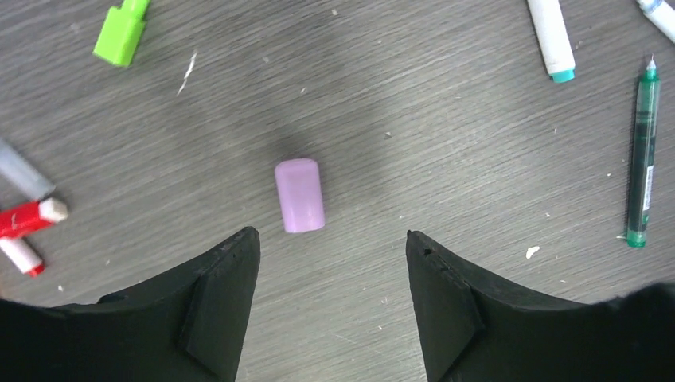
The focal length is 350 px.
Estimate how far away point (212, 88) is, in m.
0.18
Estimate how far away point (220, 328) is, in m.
0.10
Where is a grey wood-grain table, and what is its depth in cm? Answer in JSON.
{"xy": [446, 135], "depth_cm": 20.2}
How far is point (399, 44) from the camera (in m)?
0.18
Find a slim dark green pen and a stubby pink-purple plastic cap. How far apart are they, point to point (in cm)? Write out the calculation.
Slim dark green pen: at (641, 159), depth ≈ 20.7 cm
Stubby pink-purple plastic cap: at (299, 195), depth ≈ 18.8 cm
Difference in the image plane ≈ 20.7 cm
Depth difference = 20.7 − 18.8 = 1.9 cm
Straight-line distance = √(difference in the image plane² + depth difference²) = √(20.7² + 1.9²) = 20.8 cm
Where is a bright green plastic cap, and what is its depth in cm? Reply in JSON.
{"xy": [121, 36], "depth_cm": 16.2}
